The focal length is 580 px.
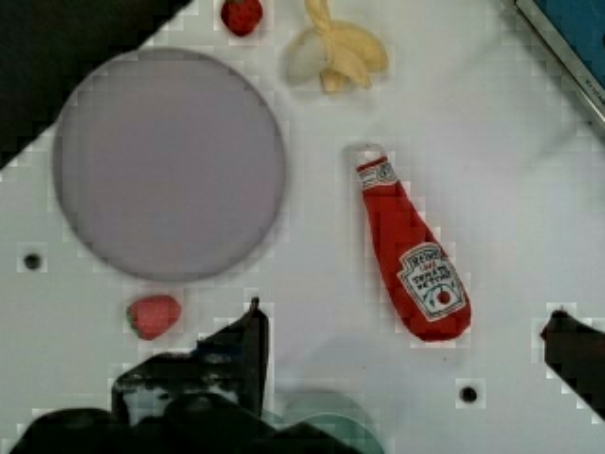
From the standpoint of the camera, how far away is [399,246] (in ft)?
1.920

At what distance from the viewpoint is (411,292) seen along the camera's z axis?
0.580 meters

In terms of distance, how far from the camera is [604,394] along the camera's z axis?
0.142 metres

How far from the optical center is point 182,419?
3.90 inches

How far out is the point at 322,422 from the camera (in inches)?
24.04

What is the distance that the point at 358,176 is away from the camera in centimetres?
61.4

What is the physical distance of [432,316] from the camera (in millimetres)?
576

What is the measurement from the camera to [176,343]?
607 millimetres

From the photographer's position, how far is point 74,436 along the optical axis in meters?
0.092
